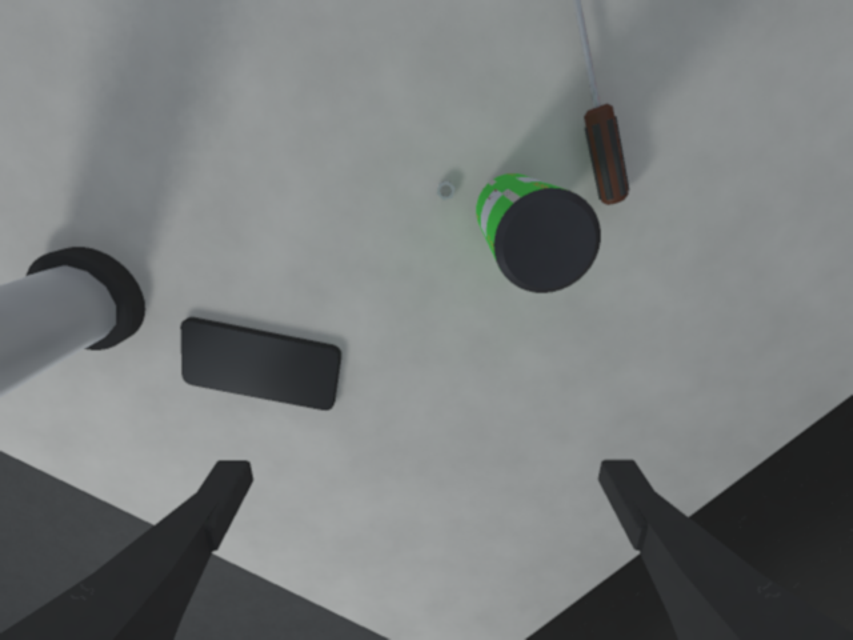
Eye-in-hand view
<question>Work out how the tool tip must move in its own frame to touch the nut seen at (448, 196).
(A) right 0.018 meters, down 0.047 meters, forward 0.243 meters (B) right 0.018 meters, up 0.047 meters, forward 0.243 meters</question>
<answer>(B) right 0.018 meters, up 0.047 meters, forward 0.243 meters</answer>
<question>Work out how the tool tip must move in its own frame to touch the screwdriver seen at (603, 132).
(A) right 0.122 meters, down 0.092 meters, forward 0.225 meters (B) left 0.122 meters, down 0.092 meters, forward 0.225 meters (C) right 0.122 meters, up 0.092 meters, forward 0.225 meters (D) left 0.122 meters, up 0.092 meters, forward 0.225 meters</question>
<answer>(C) right 0.122 meters, up 0.092 meters, forward 0.225 meters</answer>
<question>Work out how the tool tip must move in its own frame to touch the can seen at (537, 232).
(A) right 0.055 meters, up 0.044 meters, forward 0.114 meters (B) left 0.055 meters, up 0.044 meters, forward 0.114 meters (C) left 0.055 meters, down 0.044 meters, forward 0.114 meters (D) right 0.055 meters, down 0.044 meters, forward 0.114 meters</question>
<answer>(A) right 0.055 meters, up 0.044 meters, forward 0.114 meters</answer>
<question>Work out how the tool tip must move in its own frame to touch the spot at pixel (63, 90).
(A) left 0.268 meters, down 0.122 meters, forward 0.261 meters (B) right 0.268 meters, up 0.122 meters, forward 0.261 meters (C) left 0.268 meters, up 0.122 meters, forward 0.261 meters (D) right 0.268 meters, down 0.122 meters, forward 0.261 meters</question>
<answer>(C) left 0.268 meters, up 0.122 meters, forward 0.261 meters</answer>
